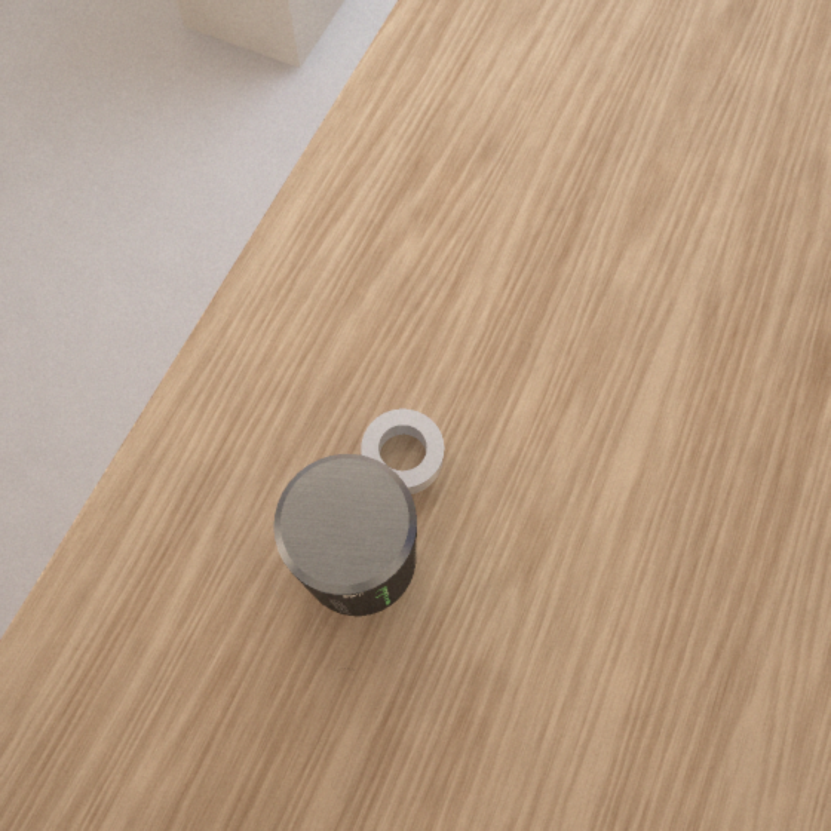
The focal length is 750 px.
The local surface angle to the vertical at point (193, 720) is 90°.
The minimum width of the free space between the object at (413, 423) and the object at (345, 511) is 1.1 cm.
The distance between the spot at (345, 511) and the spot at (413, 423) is 12.7 cm.
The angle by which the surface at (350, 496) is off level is 0°.
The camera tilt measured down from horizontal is 69°.
